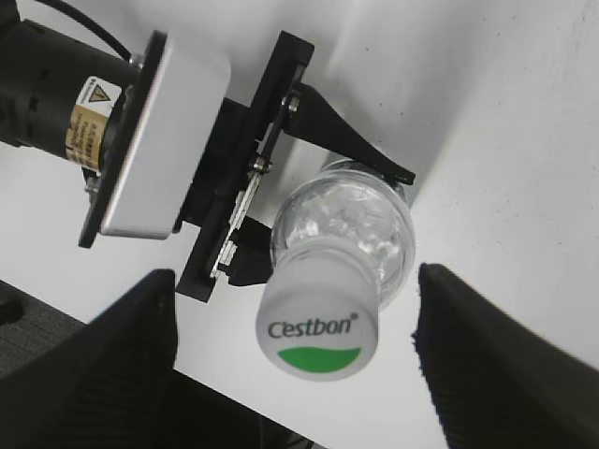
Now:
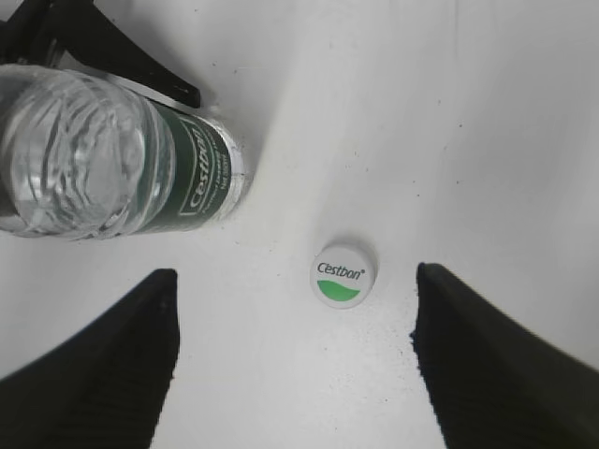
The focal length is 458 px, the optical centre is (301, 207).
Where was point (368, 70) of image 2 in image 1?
[529, 138]
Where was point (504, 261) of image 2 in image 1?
out of view
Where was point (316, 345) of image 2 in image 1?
hidden
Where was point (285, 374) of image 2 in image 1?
[413, 368]
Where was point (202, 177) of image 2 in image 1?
hidden
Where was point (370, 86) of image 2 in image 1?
[528, 152]
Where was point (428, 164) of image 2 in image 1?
[568, 225]
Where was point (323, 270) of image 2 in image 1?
hidden
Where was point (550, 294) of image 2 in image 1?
out of view
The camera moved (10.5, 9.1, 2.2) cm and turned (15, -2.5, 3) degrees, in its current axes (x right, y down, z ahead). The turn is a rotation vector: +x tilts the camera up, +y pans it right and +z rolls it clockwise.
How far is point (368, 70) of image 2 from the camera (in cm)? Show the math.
Match in image 1: (529, 138)
Lens distortion: small
With the camera's turn undone = (529, 138) rotated by (-15, 2.5, -3) degrees = (552, 246)
Shift in x = 552 - 368 = 184 px
Pixels from centre = 552 - 301 = 251 px
Depth = (focal length * move right - pixels from centre * move ahead) / shift = (458 * 10.5 - 251 * 2.2) / 184 = (4809 - 552.2) / 184 = 4256.8 / 184 = 23.1 cm
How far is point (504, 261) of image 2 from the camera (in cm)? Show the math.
Match in image 1: out of view, so can't triangulate
Depth by eye ~ 21.8 cm
